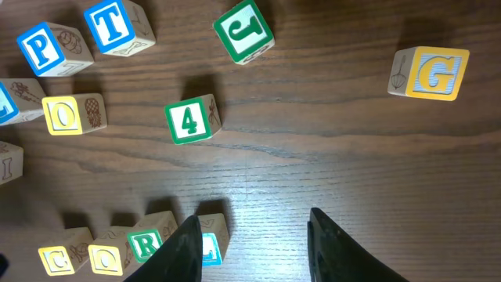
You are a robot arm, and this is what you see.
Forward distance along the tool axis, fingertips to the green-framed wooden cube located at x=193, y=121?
9.7 cm.
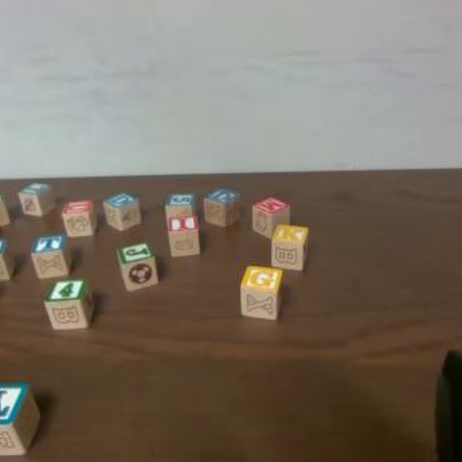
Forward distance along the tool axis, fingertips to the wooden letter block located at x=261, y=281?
23.1 cm.
